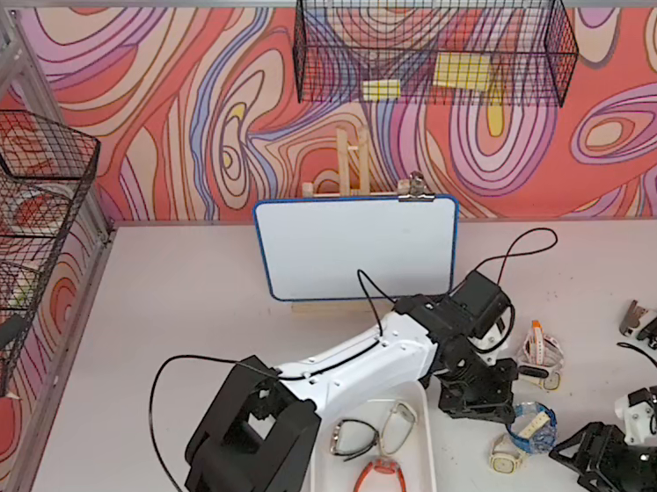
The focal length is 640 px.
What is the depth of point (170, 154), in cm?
114.1
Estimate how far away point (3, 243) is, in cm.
95.2
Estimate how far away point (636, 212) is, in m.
1.267
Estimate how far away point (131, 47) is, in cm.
99.1
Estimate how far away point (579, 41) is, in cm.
99.1
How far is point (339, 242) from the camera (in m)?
0.974
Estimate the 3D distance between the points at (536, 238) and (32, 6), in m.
0.794
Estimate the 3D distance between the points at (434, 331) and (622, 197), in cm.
72.9
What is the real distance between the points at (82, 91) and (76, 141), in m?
0.221
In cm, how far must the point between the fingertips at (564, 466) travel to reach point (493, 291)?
28.6
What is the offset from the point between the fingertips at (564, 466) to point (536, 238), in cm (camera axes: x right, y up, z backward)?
-4.2, 30.4, 2.1
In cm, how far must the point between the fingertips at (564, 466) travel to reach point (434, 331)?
33.1
